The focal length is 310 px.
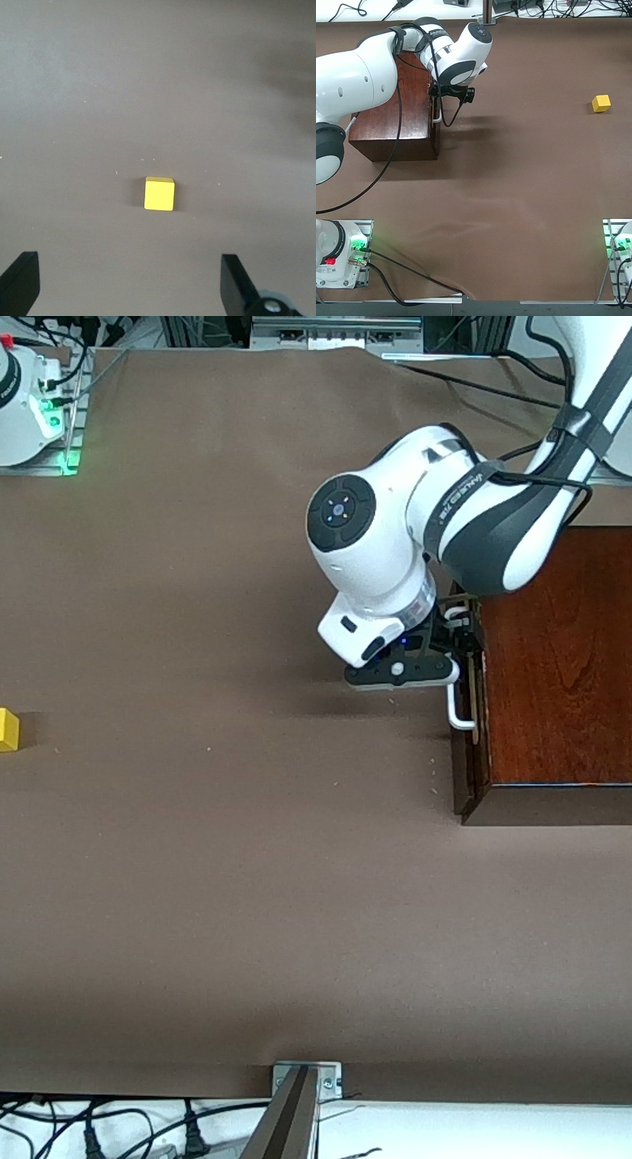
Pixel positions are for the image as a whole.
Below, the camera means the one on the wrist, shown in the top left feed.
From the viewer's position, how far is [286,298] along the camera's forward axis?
0.61 m

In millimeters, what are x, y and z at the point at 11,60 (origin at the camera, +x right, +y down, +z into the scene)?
(-272, -181, 563)

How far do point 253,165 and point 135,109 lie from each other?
0.797ft

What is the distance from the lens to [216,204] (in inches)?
23.35

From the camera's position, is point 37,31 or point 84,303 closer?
point 37,31

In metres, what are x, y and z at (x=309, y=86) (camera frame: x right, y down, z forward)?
(0.279, -0.133, 0.570)

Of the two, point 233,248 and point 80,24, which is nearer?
point 80,24

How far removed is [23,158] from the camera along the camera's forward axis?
583mm

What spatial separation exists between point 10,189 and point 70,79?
0.786 feet

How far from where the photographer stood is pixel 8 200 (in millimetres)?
591

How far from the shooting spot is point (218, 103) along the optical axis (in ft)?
1.88

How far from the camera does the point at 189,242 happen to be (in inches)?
23.65

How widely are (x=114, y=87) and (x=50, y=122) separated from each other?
0.14 m

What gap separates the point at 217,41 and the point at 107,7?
21.0 centimetres

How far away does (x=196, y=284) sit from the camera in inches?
24.00

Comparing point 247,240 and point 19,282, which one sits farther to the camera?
point 247,240

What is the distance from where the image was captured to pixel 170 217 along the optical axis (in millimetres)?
595
